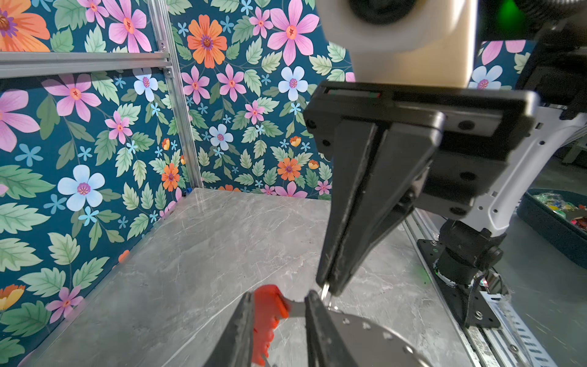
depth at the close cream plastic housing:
0.06 m
